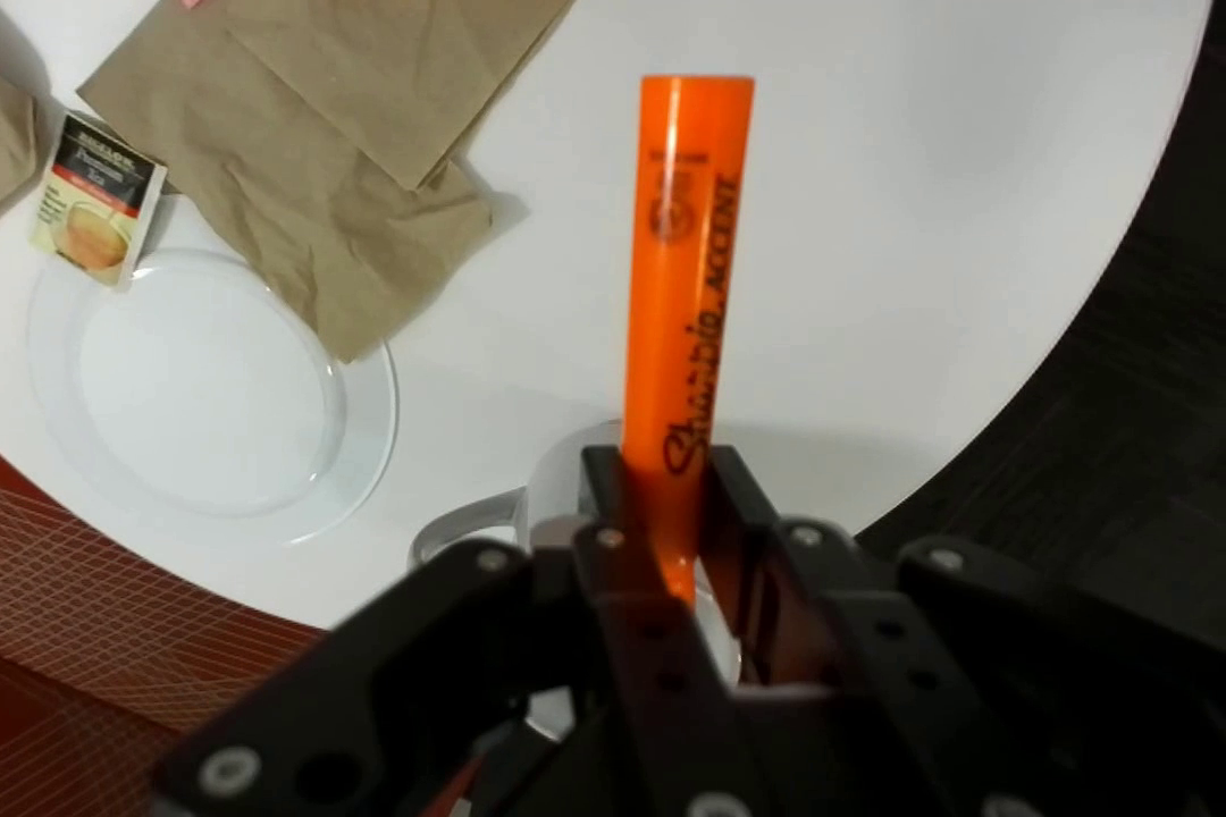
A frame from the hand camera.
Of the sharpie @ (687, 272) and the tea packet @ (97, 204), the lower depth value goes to the sharpie.
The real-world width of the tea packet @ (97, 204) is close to 5.2 cm.
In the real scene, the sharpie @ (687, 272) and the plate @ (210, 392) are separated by 32.2 cm, point to point.
